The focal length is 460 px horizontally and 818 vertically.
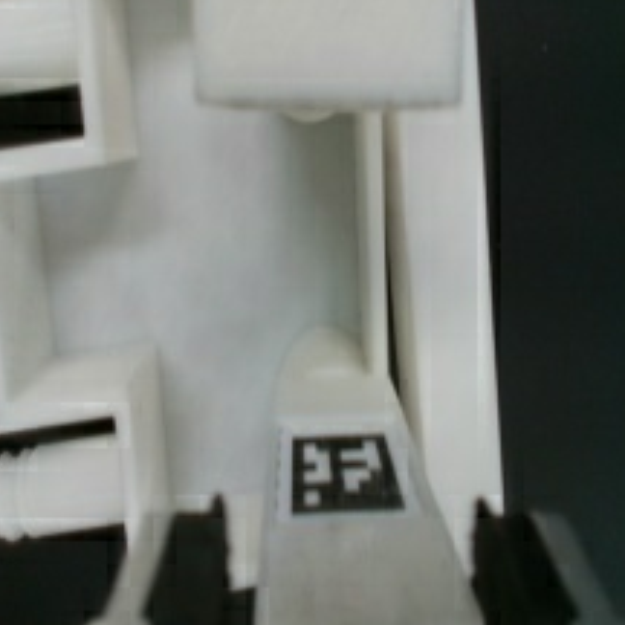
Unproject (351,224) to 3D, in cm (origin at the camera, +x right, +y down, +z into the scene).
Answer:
(1.2, -1.5, 14.1)

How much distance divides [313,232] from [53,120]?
7.8 centimetres

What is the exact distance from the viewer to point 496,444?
12.4 centimetres

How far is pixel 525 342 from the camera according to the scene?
0.492ft

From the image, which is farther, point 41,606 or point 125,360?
point 41,606

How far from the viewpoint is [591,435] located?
0.155m

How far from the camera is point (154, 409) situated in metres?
0.138

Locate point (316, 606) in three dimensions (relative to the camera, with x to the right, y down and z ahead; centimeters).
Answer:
(0.1, 2.3, 6.3)

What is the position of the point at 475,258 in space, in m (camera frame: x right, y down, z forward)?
(0.042, -0.008, 0.117)

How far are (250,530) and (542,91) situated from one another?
11.6 cm

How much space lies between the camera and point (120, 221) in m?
0.138

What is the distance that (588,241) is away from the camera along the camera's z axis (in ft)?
0.481

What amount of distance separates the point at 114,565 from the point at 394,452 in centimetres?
10.8

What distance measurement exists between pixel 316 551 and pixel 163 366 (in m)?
0.088

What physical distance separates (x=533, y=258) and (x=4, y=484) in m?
0.163

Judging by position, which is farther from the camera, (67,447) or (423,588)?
(67,447)

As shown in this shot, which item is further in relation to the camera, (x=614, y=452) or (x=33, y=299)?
(x=614, y=452)

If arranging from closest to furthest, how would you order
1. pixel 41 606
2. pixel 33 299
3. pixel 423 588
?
pixel 423 588 < pixel 33 299 < pixel 41 606

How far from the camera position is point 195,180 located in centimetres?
13.8

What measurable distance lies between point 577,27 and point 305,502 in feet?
0.395

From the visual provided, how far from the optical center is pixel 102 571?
0.506 feet

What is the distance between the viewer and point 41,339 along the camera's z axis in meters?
0.136

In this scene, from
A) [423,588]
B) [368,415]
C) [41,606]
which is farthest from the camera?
[41,606]
